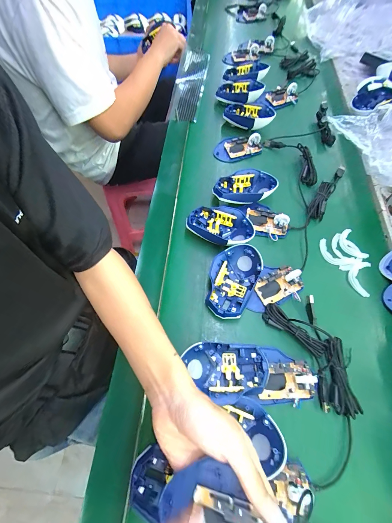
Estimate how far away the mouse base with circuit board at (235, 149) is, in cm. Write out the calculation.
Opposite edges: (213, 155), (262, 144)
Real size ≈ 11.3 cm
Size in the image = √((262 − 213)² + (155 − 144)²) = 50 px
Focal length ≈ 230 px
Distance from the camera = focal length × real size ÷ size in the image = 230 × 11.3 ÷ 50 = 52.0 cm
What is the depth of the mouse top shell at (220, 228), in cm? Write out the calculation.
Opposite edges: (185, 225), (253, 226)
Real size ≈ 12.3 cm
Size in the image = √((253 − 185)² + (226 − 225)²) = 68 px
Distance from the camera = focal length × real size ÷ size in the image = 230 × 12.3 ÷ 68 = 41.6 cm
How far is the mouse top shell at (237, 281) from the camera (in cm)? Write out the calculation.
Opposite edges: (248, 244), (215, 316)
Real size ≈ 12.8 cm
Size in the image = √((248 − 215)² + (316 − 244)²) = 79 px
Distance from the camera = focal length × real size ÷ size in the image = 230 × 12.8 ÷ 79 = 37.3 cm
